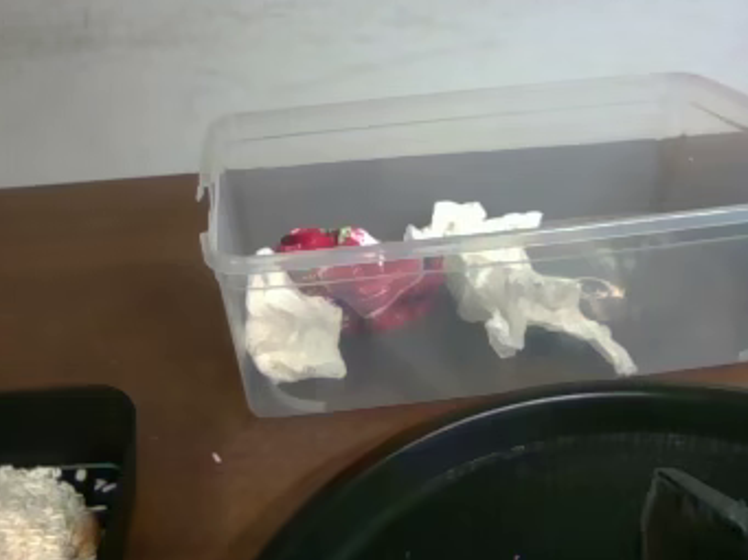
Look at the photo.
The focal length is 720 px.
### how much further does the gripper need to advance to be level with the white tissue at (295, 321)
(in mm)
199 mm

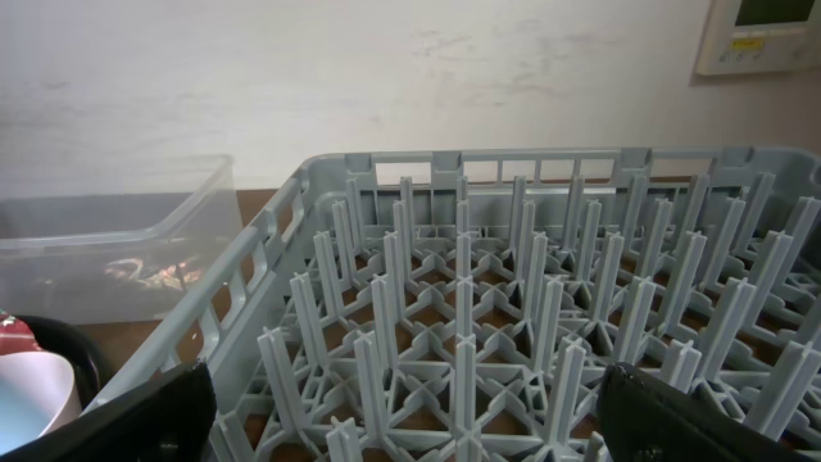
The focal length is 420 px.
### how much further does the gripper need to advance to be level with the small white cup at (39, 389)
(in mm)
126 mm

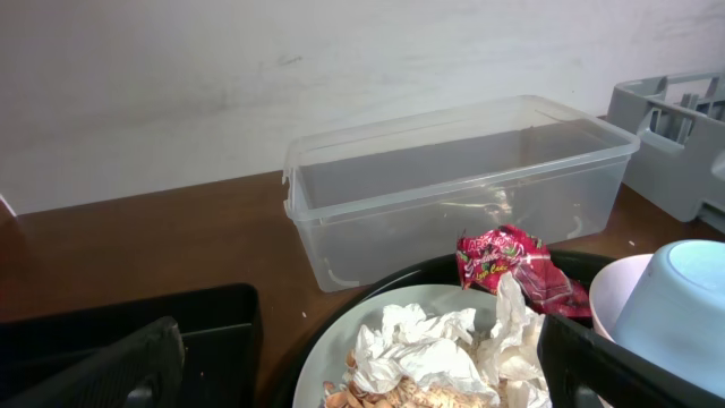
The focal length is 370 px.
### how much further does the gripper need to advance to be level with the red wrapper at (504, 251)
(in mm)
174 mm

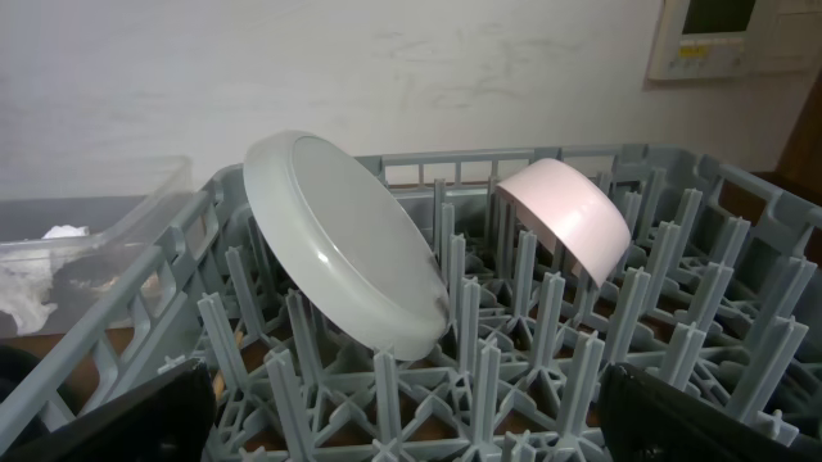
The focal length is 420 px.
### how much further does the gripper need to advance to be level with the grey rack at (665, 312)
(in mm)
213 mm

